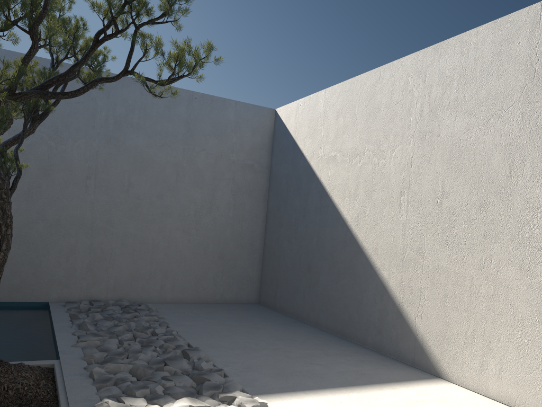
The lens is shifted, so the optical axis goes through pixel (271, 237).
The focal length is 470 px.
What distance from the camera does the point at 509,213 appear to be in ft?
10.8

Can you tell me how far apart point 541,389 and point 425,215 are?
157 centimetres

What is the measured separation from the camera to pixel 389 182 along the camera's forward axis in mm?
4402

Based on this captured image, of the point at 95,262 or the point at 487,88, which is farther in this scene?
the point at 95,262

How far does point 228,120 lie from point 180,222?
1.52 metres

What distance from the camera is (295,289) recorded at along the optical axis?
579cm

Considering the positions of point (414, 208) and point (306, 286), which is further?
point (306, 286)

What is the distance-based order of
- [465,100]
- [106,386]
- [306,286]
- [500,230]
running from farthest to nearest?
[306,286]
[465,100]
[500,230]
[106,386]

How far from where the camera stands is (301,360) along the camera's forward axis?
3861 millimetres

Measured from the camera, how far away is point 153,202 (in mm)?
5898

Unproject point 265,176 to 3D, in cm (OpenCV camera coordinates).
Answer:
(-7, -86, 660)

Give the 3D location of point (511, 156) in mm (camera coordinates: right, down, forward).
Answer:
(1692, -573, 3300)

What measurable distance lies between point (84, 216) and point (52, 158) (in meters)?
0.74

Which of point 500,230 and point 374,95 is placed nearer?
point 500,230

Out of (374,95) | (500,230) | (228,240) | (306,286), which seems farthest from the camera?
(228,240)

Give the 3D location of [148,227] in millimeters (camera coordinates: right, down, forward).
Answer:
(-1541, -124, 5886)

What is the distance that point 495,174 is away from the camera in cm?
340

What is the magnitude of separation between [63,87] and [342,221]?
2.97 m

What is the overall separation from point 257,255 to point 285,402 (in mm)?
3802

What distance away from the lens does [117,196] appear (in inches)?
224

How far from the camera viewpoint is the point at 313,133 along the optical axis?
5.67 m

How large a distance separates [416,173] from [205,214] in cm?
302

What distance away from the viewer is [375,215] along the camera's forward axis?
4.55 m
